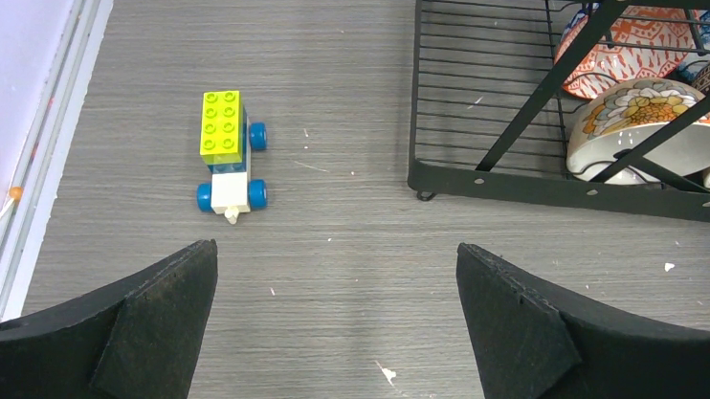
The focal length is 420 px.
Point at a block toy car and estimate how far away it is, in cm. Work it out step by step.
Pixel: (231, 196)
Edge pixels: (231, 91), (231, 223)
Span in pixels = 223 - 91 = 132 px
Actual span ≈ 11.8 cm
Distance from the camera = focal length × actual span / span in pixels = 420 × 11.8 / 132 = 37.5 cm
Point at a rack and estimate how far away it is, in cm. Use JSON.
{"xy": [493, 115], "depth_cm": 43.9}
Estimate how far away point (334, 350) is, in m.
0.35
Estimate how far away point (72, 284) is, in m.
0.37
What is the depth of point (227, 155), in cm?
35.2
